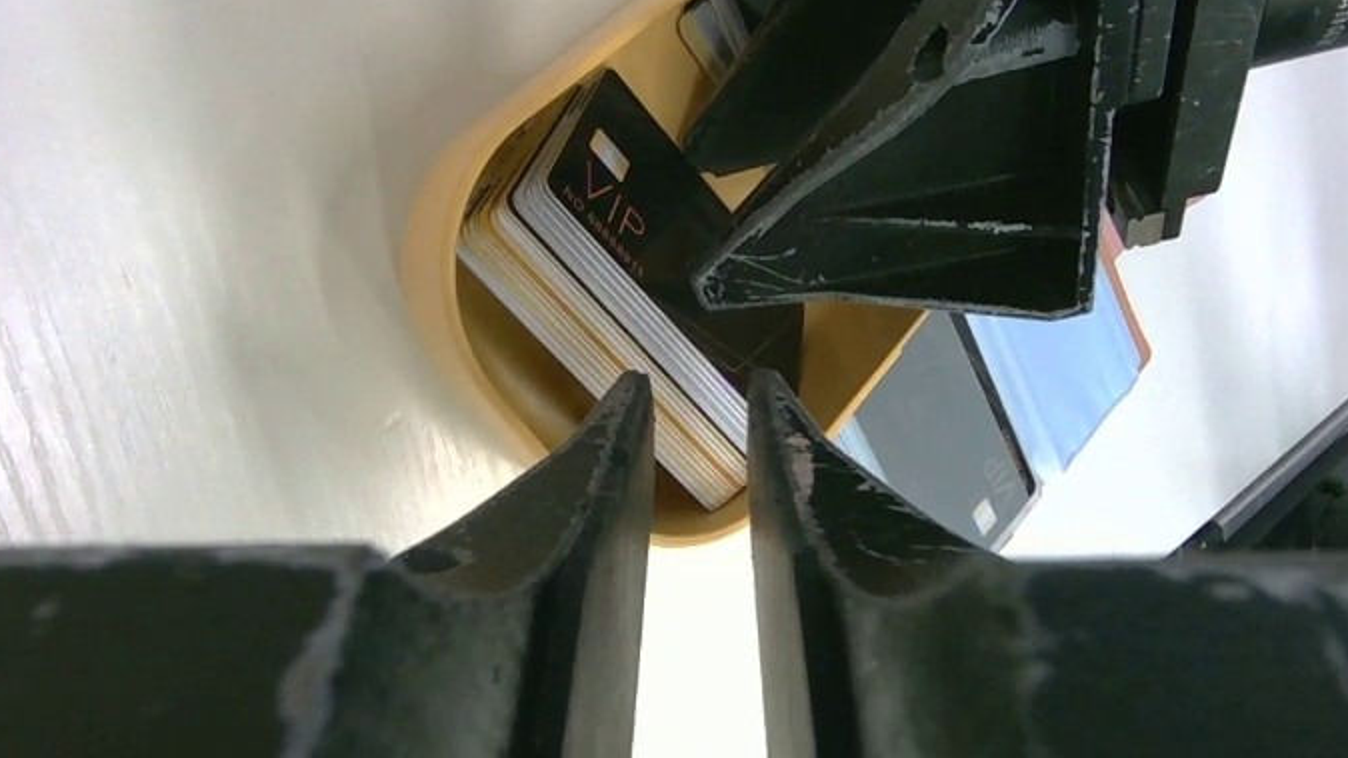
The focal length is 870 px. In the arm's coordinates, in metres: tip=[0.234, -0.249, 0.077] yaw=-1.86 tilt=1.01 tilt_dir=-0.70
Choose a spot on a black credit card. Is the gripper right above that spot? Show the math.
Black credit card: pixel (629, 187)
Going straight down, the gripper lands at: (546, 362)
Error right in the image ≈ 0.002 m
Error up in the image ≈ 0.037 m
Image right, in the arm's axes = (cos(yaw), sin(yaw)) = (cos(-1.86), sin(-1.86)) = (-0.285, -0.958)
Image up, in the arm's axes = (-sin(yaw), cos(yaw)) = (0.958, -0.285)
Move = error right × image right + error up × image up = 0.002 × (-0.285, -0.958) + 0.037 × (0.958, -0.285) = (0.035, -0.012) m
Goal = tip + move = (0.234, -0.249) + (0.035, -0.012) = (0.269, -0.261) m
Length of the move = √(0.035² + (-0.012)²) = 0.037 m
Lined up (within 0.02 m)? 0.037 ≥ 0.02, so no
